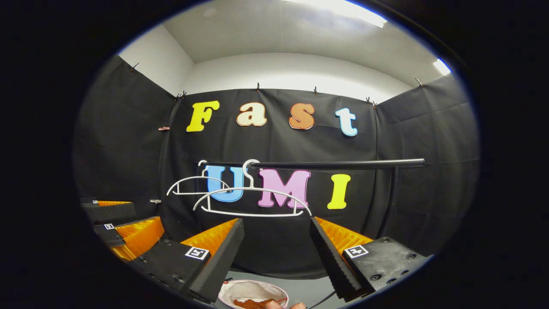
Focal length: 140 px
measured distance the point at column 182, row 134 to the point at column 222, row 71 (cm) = 92
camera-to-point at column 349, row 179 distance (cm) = 93
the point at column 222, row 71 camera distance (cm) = 117
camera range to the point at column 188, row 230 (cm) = 84
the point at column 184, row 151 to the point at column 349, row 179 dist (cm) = 136
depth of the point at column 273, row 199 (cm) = 94
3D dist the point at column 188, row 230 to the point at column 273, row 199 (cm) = 83
